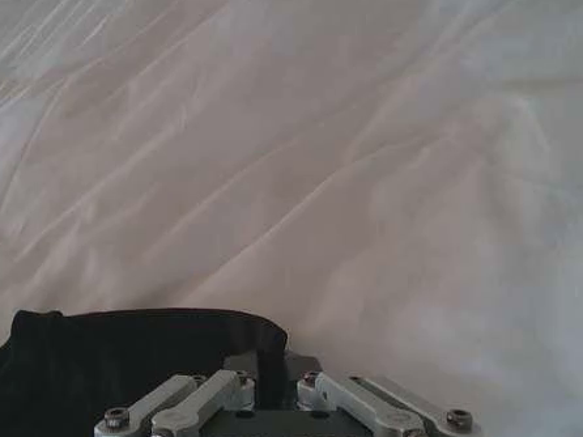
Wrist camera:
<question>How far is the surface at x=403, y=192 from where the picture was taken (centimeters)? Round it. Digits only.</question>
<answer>27</answer>
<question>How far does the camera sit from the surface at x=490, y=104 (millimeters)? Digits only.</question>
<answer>291</answer>
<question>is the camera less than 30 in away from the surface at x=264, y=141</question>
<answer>Yes.</answer>
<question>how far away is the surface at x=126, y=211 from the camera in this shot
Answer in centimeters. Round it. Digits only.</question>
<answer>34</answer>
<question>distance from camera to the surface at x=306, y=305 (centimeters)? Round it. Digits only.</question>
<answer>24</answer>
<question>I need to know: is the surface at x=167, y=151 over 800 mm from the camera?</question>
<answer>No.</answer>
